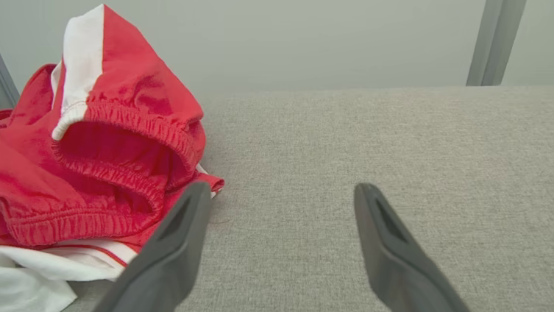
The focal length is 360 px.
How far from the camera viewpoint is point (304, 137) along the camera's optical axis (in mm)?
340

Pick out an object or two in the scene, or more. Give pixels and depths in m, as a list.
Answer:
- garment (73, 172): 0.220 m

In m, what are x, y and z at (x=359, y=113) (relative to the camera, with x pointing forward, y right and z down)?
(0.375, 0.086, -0.044)

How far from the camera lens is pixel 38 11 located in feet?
2.254

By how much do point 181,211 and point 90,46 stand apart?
23.2 cm

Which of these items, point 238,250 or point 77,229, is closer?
point 77,229

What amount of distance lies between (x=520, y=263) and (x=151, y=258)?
0.718 ft

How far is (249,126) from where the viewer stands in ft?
1.212

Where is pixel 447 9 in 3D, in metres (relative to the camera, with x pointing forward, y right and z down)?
(0.651, 0.306, -0.263)

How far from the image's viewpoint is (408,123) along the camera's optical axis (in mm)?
348

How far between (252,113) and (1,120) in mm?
236

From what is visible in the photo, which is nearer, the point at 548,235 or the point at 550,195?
the point at 548,235

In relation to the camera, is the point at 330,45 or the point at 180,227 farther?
the point at 330,45

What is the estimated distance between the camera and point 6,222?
0.192 m

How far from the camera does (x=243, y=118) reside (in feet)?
1.268

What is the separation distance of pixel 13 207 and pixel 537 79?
0.867 m

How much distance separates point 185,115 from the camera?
265mm

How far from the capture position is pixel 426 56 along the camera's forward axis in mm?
699
